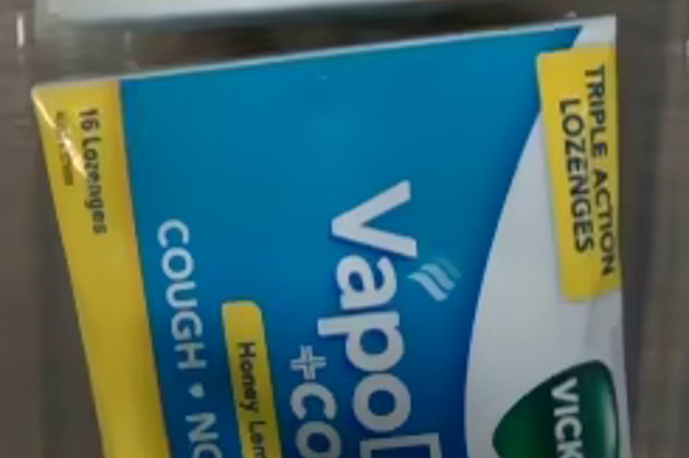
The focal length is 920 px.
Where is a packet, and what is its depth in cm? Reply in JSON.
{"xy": [338, 212], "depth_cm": 11.8}
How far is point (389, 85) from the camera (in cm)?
11.6
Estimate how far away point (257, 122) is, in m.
0.117
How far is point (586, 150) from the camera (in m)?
0.119
